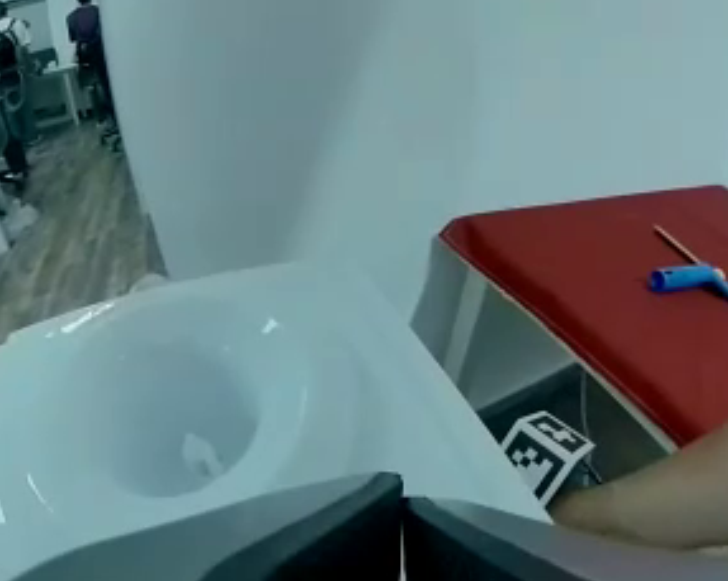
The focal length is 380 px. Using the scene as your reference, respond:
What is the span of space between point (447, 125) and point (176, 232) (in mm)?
353

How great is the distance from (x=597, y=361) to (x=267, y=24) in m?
0.492

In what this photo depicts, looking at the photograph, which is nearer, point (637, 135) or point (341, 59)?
point (341, 59)

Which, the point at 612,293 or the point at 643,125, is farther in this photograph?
the point at 643,125

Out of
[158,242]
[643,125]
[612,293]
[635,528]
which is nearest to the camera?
[635,528]

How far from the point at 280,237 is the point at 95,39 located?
382.6cm

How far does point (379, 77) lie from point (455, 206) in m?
0.229

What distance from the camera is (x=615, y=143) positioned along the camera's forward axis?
633 mm

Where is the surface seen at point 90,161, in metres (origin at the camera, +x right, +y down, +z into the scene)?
(-2.400, -1.143, 2.946)

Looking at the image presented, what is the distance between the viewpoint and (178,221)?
0.398 metres

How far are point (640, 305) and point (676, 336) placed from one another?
2.49 inches

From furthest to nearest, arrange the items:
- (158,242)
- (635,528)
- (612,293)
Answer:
(612,293)
(158,242)
(635,528)

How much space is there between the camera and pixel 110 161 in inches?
114.60

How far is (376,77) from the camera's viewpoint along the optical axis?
1.307 ft

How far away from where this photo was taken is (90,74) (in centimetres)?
290.8

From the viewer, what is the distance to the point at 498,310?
677 millimetres

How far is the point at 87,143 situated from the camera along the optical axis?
3.373 meters

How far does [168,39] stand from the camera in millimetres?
295

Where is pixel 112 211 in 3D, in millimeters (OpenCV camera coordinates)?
(-1566, -499, 2181)

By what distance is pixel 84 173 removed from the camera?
273.4 centimetres

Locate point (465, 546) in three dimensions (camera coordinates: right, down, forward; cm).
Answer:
(2.0, 5.4, 6.8)

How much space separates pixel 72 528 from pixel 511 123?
61.5cm

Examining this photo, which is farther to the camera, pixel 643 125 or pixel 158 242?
pixel 643 125
